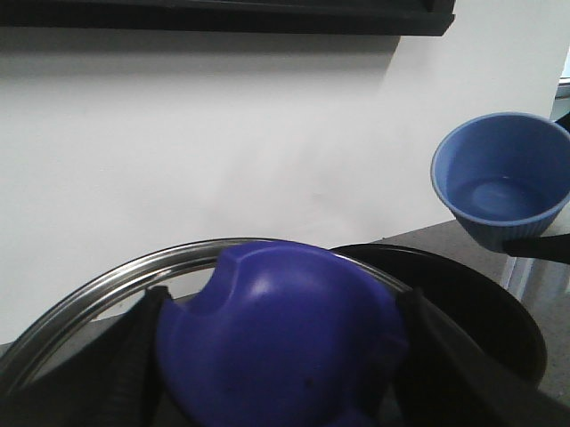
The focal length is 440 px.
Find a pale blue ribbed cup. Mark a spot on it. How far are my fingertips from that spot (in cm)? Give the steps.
Where the fingertips would meet: pixel (284, 320), depth: about 11.6 cm
Pale blue ribbed cup: pixel (501, 166), depth: about 33.1 cm
Ahead = object depth - fingertip depth = 33.1 - 11.6 = 21.5 cm
Right of the fingertips: about 16.2 cm
Down from the fingertips: about -5.5 cm
Straight-line distance = sqrt(ahead^2 + right^2 + down^2) = sqrt(21.5^2 + 16.2^2 + (-5.5)^2) = 27.5 cm
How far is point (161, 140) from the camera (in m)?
0.443
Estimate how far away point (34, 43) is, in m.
0.359
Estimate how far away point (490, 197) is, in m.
0.332
